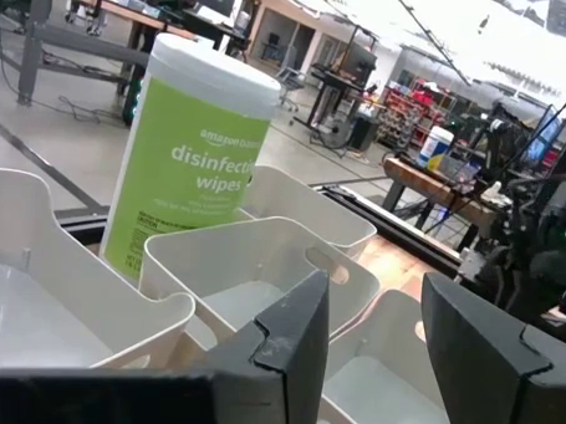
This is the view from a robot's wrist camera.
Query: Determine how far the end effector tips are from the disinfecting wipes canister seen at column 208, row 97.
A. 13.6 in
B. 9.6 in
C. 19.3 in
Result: B
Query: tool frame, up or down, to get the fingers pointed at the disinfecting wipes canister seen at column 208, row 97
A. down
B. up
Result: B
